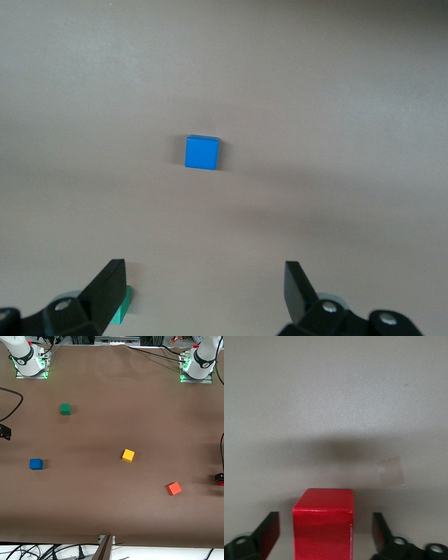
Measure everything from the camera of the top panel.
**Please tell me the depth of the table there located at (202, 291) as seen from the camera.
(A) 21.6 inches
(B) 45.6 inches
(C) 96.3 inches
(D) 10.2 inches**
A

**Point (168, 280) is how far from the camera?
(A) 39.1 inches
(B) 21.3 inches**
B

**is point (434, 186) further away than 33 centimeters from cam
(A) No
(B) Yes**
B

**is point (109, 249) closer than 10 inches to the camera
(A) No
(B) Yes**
A

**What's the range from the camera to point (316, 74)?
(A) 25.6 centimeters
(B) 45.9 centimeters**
B

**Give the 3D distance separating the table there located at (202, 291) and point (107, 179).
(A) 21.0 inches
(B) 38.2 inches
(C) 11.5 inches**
C

